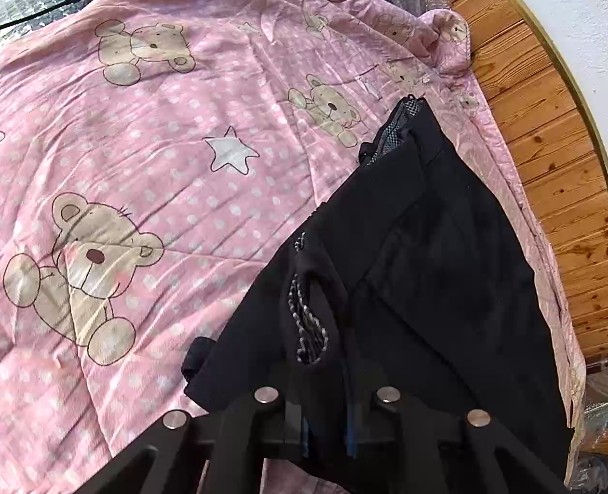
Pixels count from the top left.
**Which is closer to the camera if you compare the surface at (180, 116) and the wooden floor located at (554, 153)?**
the surface at (180, 116)

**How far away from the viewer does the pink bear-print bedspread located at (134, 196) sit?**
about 0.106 meters

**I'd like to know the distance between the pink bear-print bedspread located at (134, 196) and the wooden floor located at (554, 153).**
about 0.635 meters

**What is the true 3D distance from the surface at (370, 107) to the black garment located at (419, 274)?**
about 0.148 meters

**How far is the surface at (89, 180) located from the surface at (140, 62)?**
about 0.076 meters

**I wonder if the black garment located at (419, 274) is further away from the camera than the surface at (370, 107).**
no

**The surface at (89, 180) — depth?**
about 0.095 meters

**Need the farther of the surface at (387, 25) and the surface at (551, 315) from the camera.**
the surface at (551, 315)

